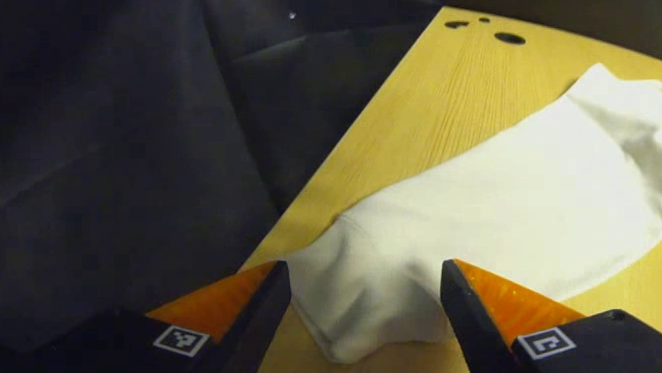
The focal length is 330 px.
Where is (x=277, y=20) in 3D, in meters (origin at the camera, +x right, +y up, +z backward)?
(-0.100, 0.315, -0.472)

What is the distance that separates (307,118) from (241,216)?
249 millimetres

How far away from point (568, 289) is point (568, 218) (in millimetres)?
63

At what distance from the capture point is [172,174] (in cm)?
47.4

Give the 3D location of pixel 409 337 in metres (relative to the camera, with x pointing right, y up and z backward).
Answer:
(0.038, -0.095, -0.152)

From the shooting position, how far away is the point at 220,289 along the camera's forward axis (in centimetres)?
12.1

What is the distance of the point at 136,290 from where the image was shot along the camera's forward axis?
0.459 metres

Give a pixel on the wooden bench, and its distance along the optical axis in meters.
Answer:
[419, 119], 0.278 meters

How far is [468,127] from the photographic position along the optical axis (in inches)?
10.39

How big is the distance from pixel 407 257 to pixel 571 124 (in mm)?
234

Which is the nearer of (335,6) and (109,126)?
(109,126)

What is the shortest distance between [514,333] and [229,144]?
522 millimetres

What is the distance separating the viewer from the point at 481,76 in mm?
321

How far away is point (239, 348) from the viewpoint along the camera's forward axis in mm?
86

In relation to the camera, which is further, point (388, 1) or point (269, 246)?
point (388, 1)

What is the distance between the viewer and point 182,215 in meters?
0.507

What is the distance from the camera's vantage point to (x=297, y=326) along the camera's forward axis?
16.7cm

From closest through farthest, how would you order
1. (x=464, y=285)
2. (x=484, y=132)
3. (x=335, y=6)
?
(x=464, y=285)
(x=484, y=132)
(x=335, y=6)
